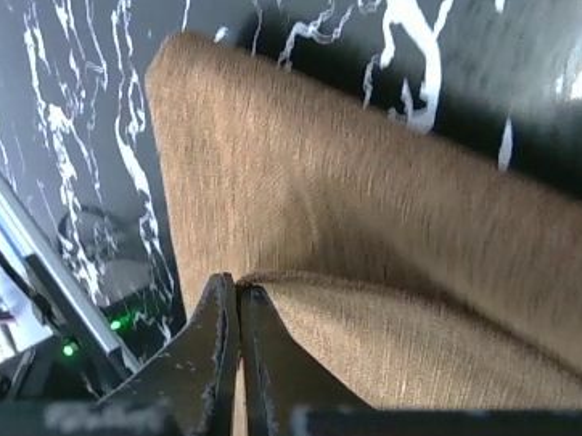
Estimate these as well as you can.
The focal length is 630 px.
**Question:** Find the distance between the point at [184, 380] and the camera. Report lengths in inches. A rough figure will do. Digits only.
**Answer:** 3

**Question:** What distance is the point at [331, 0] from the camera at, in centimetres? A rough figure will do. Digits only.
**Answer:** 14

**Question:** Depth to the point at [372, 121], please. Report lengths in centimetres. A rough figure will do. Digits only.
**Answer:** 13

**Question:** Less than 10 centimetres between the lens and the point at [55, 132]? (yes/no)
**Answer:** No

